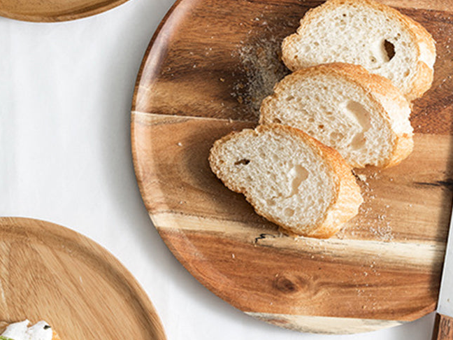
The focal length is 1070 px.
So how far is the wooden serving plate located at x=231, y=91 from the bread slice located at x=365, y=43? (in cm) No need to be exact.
I'd say 9 cm.
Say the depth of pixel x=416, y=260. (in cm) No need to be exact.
Estimated at 65 cm.
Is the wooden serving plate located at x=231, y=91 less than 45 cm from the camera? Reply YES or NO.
NO
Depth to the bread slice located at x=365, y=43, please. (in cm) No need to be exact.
Somewhere near 64 cm.
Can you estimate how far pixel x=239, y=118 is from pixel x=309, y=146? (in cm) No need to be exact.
About 5 cm.
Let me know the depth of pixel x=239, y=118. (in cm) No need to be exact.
66 cm.
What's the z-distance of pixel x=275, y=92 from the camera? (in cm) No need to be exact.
Pixel x=275, y=92 sits about 64 cm away.
